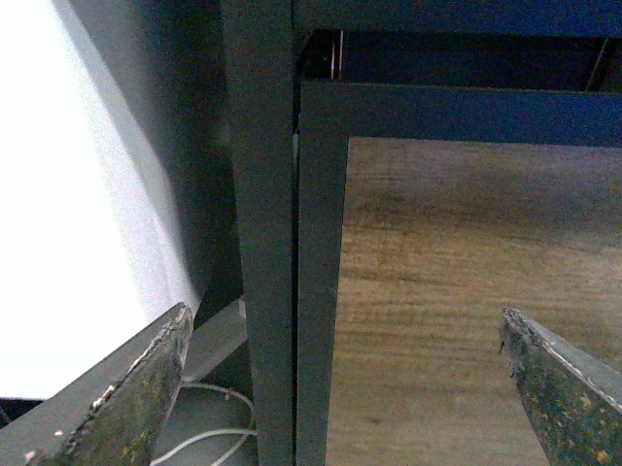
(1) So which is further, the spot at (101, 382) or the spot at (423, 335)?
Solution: The spot at (423, 335) is the farther one.
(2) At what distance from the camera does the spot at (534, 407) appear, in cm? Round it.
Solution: Its depth is about 9 centimeters.
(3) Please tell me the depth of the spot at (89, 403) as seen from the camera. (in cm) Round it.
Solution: The spot at (89, 403) sits about 7 centimeters away.
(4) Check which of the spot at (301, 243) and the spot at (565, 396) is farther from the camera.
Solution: The spot at (301, 243) lies farther out.
